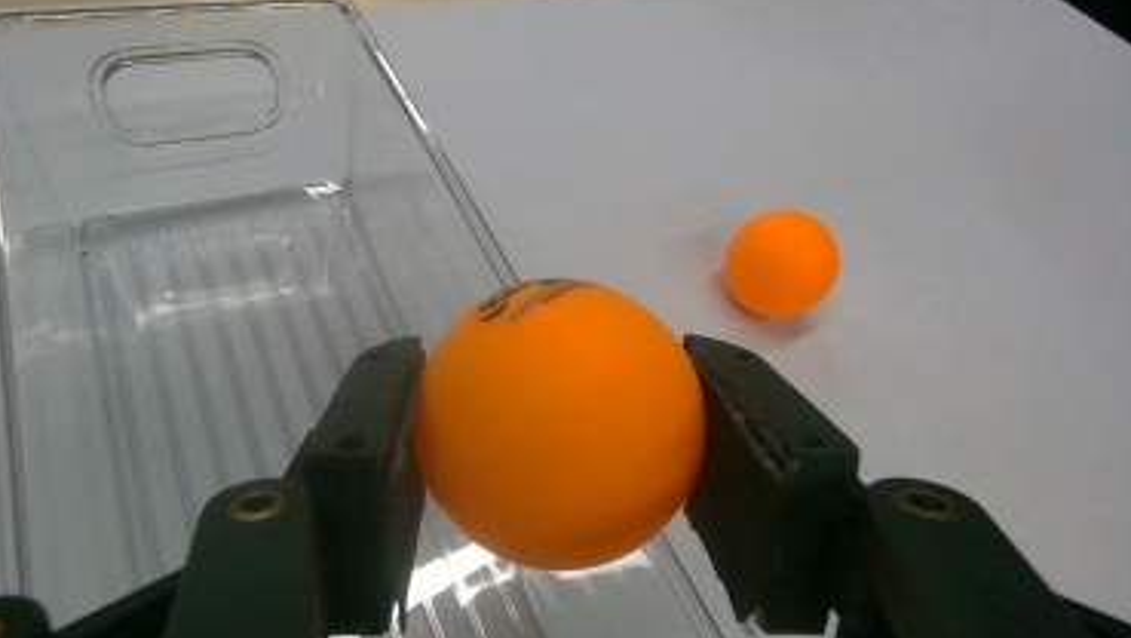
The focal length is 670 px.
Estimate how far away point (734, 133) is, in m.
0.325
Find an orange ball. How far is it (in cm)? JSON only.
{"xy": [562, 400], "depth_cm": 7.1}
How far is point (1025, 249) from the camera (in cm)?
31.5
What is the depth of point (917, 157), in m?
0.343
